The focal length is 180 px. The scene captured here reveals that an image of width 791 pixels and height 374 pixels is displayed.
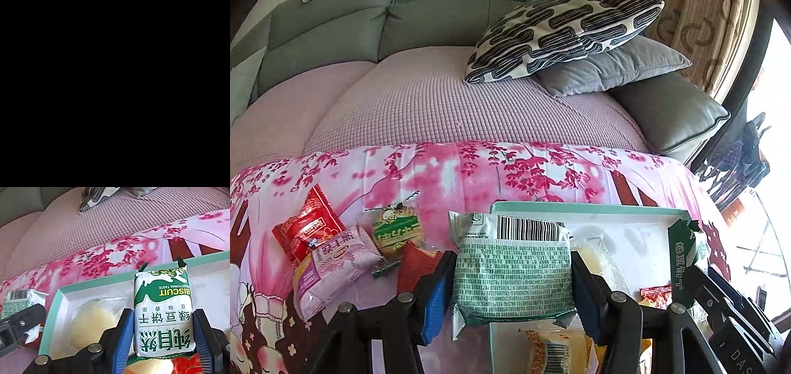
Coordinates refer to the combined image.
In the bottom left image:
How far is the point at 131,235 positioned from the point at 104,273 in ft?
0.324

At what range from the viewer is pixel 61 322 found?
0.265m

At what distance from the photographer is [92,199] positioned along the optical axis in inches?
18.02

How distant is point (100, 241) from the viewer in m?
0.390

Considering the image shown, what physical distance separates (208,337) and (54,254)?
0.418m

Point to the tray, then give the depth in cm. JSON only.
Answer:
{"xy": [229, 253], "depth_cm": 19.7}

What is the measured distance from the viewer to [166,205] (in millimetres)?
373

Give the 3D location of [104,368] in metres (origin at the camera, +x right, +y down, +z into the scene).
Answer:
(-0.007, 0.039, 0.076)

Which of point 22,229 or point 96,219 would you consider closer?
point 96,219

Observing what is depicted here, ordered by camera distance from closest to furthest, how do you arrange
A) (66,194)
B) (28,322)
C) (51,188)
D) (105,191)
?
(28,322) → (105,191) → (66,194) → (51,188)

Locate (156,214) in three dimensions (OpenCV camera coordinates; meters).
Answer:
(0.085, -0.142, 0.368)

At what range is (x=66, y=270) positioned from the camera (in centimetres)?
34.7

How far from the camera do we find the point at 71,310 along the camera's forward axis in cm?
27.5

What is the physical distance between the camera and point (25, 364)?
244 millimetres

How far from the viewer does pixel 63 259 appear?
0.382 m

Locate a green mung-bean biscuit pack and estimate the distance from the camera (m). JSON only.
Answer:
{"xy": [162, 314], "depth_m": 0.114}

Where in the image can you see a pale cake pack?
[95, 320]

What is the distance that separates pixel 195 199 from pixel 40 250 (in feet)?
1.351

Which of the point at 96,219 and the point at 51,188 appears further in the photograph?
the point at 51,188

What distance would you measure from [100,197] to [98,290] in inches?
11.76
